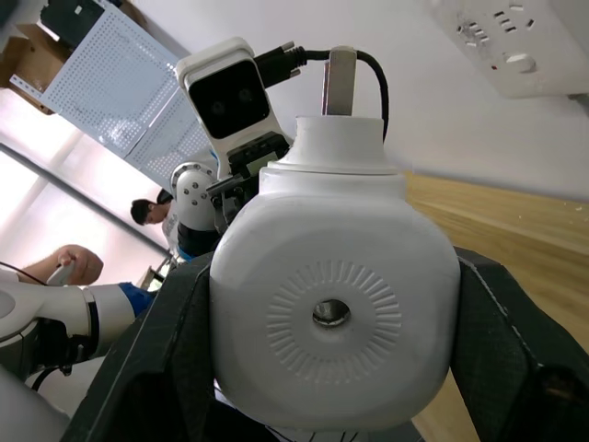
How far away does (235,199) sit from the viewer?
0.239 metres

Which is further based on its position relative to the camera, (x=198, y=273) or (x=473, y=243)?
(x=473, y=243)

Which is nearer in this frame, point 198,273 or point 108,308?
point 198,273

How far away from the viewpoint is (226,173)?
9.68 inches

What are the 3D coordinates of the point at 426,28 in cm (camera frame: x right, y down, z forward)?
(11.2, -16.7, 30.4)

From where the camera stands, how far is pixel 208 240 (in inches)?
13.04

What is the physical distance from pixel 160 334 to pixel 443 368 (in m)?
0.063

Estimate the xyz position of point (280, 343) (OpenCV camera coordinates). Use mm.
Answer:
(-4, 27, 81)

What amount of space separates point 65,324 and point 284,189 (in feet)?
1.027

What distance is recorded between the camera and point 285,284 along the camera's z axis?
0.078m

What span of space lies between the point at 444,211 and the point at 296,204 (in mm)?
496

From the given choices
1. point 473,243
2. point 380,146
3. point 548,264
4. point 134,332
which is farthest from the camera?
point 473,243

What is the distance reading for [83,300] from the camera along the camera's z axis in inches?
13.09

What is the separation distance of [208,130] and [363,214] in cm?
17.1

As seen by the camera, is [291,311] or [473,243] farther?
[473,243]

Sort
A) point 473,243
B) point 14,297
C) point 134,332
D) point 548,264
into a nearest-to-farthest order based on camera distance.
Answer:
point 134,332
point 14,297
point 548,264
point 473,243

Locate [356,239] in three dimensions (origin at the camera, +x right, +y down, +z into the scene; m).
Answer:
(0.013, 0.004, 0.077)

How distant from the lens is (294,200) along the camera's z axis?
79 mm

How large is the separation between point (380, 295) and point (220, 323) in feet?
0.118

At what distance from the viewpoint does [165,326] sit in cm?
6.5

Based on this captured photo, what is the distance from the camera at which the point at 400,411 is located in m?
0.083

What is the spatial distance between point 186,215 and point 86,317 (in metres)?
0.130

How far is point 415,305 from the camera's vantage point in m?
0.079
